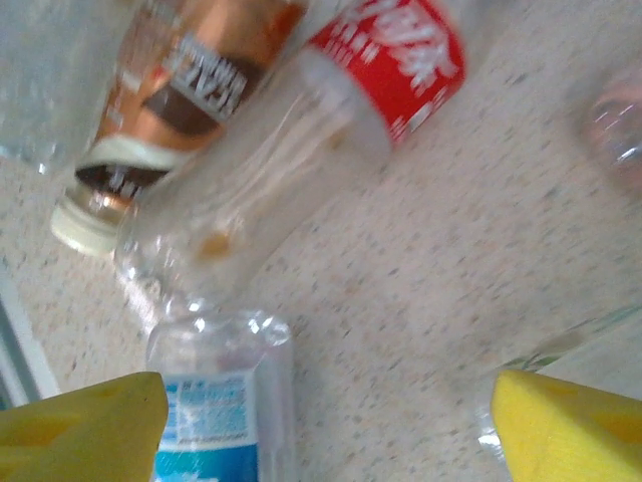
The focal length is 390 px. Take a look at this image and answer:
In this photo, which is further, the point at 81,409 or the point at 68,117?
the point at 68,117

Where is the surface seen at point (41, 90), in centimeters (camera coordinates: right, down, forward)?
(-15.3, -8.4, 21.1)

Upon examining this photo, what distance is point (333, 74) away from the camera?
15.2 centimetres

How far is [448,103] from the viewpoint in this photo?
0.691 feet

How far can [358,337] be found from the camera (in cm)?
20.2

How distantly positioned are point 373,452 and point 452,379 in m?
0.054

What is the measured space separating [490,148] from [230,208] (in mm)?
139

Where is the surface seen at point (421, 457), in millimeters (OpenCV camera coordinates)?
(50, 106, 195)

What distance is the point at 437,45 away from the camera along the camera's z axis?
0.501 ft

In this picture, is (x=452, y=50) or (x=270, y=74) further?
(x=270, y=74)

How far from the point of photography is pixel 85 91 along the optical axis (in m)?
0.215

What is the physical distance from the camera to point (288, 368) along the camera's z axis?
0.175 meters

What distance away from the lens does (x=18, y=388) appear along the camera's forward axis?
20.4cm

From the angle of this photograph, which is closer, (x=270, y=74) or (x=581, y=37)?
(x=270, y=74)

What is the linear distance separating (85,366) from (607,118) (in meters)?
0.287

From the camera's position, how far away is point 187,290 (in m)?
0.171
